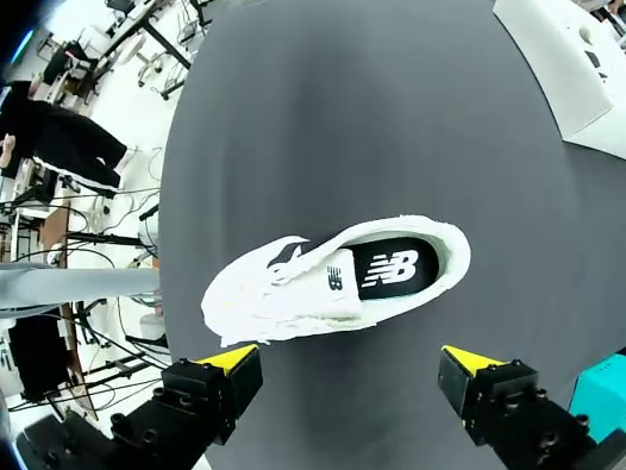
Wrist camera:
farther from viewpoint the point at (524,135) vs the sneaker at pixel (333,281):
The point at (524,135).
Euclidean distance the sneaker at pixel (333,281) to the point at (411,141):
21.2 centimeters.
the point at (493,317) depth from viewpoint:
23.6 centimeters.
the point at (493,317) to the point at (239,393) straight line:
29.8 centimeters.
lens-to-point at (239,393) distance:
7.9 centimeters.
